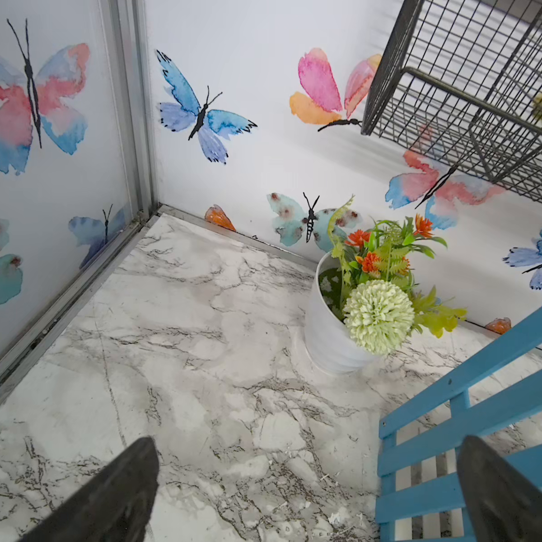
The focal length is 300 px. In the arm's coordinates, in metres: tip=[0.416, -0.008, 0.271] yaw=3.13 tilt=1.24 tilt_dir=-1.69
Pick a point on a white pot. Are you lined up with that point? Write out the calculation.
White pot: at (327, 338)
Where the gripper would land if it went straight down: (215, 535)
Gap right in the image: about 0.085 m
Gap up in the image: about 0.160 m
Image right, in the arm's axes = (cos(yaw), sin(yaw)) = (cos(3.13), sin(3.13)) = (-1.000, 0.012)
Image up, in the arm's axes = (-sin(yaw), cos(yaw)) = (-0.012, -1.000)
Move = gap right * image right + gap up * image up = 0.085 * (-1.000, 0.012) + 0.160 * (-0.012, -1.000) = (-0.087, -0.159) m
New position = tip + move = (0.416, -0.008) + (-0.087, -0.159) = (0.329, -0.167) m
Distance to move = sqrt((-0.087)^2 + (-0.159)^2) = 0.181 m
Lined up (within 0.02 m)? 0.181 >= 0.02, so no
